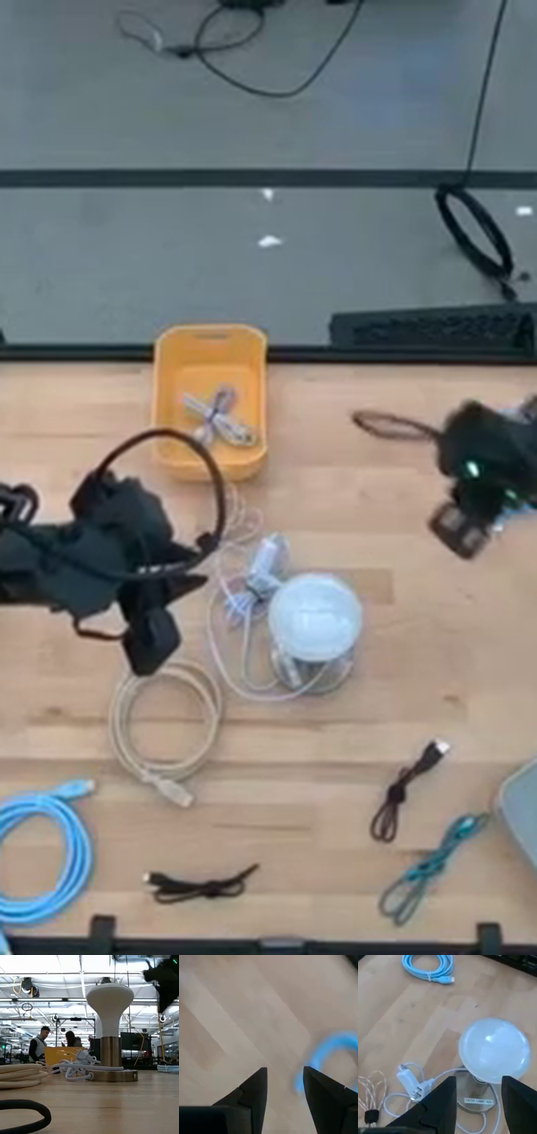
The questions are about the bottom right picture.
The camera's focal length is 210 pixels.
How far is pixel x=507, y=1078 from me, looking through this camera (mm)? Roughly 102mm
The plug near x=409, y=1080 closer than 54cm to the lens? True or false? True
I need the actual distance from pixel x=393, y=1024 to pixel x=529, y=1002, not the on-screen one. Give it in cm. Roughly 34.6cm
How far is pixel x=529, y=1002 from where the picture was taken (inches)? Roughly 21.1in
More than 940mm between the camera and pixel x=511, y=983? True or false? False
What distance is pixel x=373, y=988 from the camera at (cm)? Roughly 52.0cm
